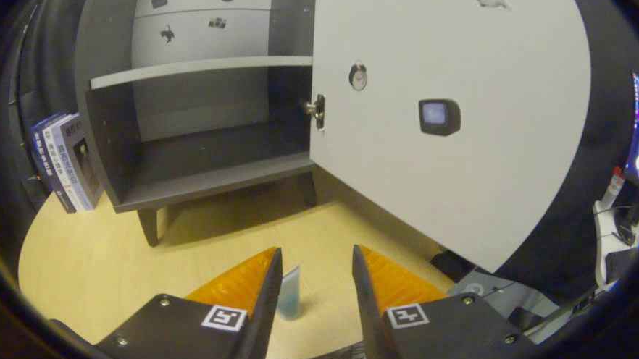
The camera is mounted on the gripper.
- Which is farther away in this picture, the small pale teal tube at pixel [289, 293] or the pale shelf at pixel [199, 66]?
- The pale shelf.
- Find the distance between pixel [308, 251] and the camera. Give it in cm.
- 35.9 cm.
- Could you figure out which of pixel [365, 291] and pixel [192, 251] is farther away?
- Pixel [192, 251].
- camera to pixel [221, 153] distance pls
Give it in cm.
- 41.8 cm.
